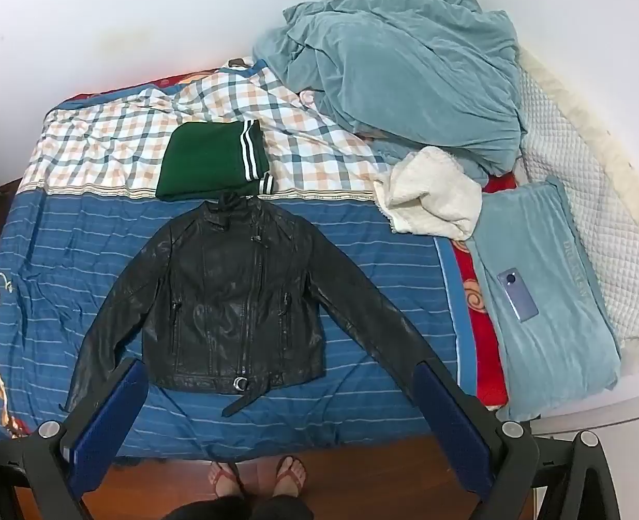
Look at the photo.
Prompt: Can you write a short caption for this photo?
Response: Clothes and blankets spread out on a bed, waiting to be tidied.

Prompt: Looking at this photo, would you say pixel (322, 125) is nearer to the camera than the folded green garment at (209, 166)? Answer yes or no.
Response: no

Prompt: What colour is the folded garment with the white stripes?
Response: Dark green

Prompt: What's the camera's distance to the phone at (517, 293)? No need to be exact.
Response: The depth is 77cm.

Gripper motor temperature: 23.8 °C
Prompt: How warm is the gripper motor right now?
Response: The gripper motor is at 23.8 °C.

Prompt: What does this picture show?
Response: It looks down on a bed with a black jacket laid flat, a folded green garment, bunched and folded blue fabric, a cream cloth and a phone, with a gripper's jaws and someone's sandalled feet at the bottom.

